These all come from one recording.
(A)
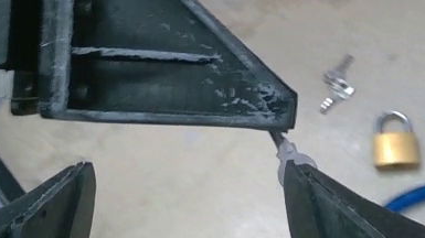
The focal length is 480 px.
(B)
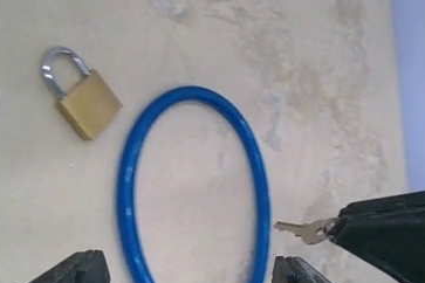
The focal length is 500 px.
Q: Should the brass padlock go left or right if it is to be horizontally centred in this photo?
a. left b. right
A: b
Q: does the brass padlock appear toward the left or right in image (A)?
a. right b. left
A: a
